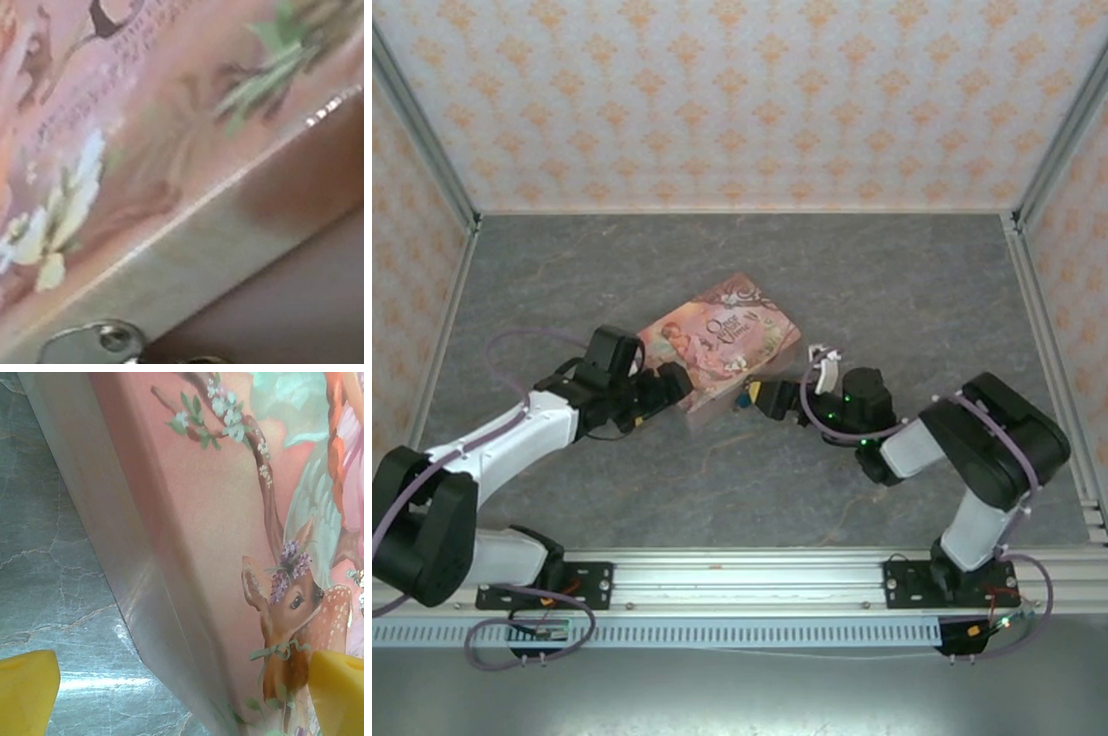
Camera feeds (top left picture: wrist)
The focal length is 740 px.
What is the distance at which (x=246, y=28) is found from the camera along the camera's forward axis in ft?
0.360

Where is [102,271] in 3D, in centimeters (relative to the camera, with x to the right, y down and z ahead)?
(-1.2, 1.3, 10.7)

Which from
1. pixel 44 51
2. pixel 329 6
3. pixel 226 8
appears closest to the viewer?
pixel 329 6

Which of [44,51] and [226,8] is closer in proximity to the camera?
[226,8]

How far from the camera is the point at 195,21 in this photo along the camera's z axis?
123 millimetres

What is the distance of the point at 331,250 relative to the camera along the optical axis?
10.5 cm

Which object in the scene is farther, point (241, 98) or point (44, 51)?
point (44, 51)

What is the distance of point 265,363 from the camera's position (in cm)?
12.6

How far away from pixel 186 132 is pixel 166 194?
0.40 inches

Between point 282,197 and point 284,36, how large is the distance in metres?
0.022

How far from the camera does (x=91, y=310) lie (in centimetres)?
11.0

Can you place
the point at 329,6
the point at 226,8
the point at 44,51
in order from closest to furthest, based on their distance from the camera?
the point at 329,6
the point at 226,8
the point at 44,51

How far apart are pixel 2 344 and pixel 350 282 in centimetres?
5.7

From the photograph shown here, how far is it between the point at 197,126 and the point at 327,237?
0.079ft

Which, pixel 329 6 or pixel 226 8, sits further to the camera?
pixel 226 8

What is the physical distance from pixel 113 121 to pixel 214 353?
44mm

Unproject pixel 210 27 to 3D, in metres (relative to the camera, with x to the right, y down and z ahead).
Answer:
(0.004, -0.024, 0.119)

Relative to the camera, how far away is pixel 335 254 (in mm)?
106

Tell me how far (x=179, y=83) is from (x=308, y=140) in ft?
0.111

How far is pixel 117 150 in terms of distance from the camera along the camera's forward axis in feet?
0.402

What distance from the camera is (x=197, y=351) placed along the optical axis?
0.401ft

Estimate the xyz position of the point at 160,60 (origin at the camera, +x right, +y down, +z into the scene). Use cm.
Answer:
(-0.4, -2.0, 12.6)

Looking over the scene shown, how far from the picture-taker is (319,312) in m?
0.116
